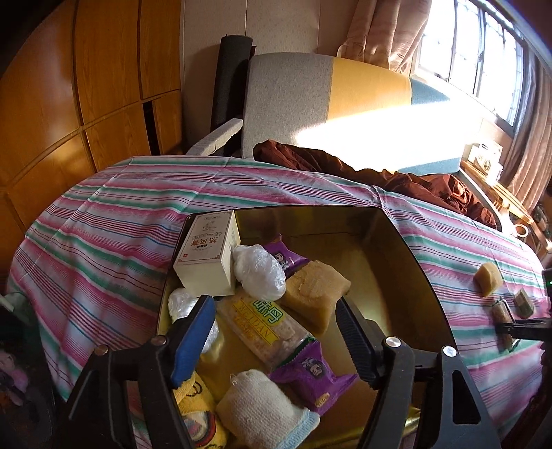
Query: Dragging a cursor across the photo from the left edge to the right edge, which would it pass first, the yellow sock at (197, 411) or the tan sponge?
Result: the yellow sock
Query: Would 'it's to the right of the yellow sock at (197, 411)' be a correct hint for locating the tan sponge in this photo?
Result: yes
